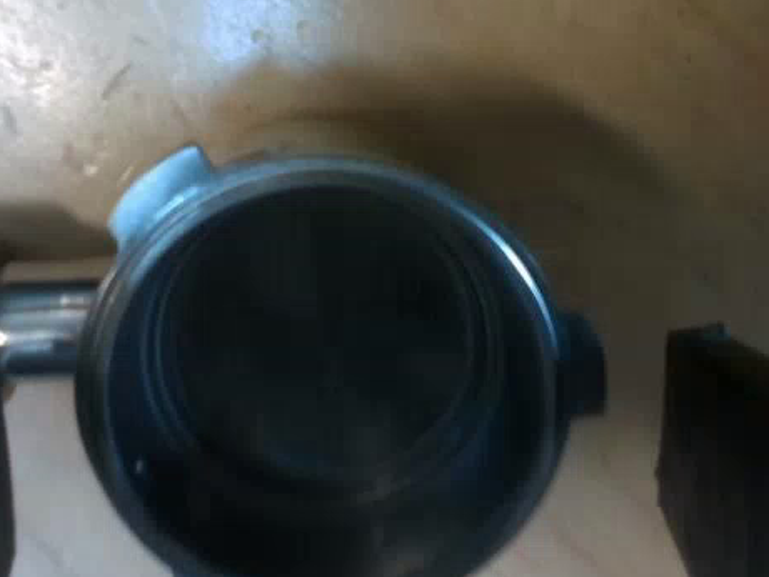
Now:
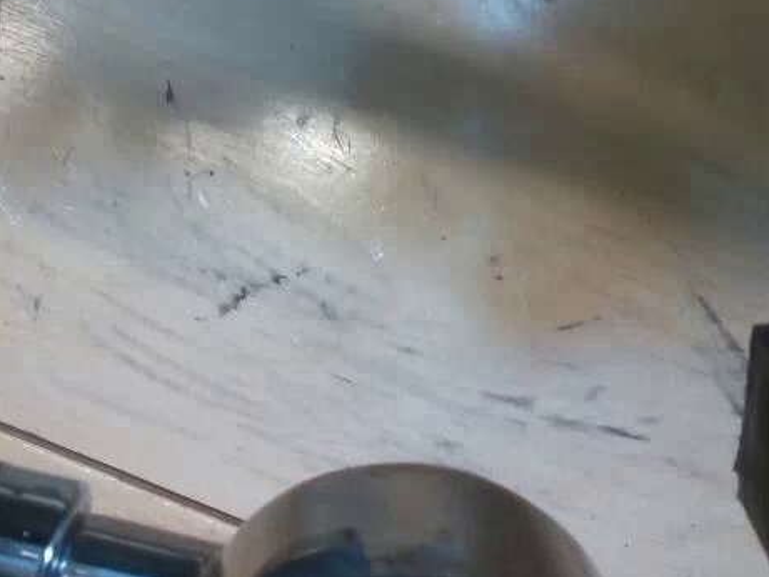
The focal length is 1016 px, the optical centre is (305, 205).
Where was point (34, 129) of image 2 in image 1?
out of view
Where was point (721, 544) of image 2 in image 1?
out of view
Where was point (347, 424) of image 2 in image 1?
out of view
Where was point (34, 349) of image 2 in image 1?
out of view
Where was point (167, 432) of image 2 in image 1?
out of view
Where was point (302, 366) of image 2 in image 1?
out of view
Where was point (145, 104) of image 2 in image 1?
out of view
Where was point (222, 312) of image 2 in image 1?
out of view
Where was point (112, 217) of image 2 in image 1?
out of view
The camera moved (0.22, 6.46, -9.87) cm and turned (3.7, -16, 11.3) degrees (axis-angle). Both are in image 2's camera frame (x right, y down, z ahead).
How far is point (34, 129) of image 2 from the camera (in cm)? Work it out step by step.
In image 1: out of view, so can't triangulate
Estimated depth ≈ 29.5 cm
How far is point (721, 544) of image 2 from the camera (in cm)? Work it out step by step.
In image 1: out of view, so can't triangulate
Estimated depth ≈ 27.0 cm
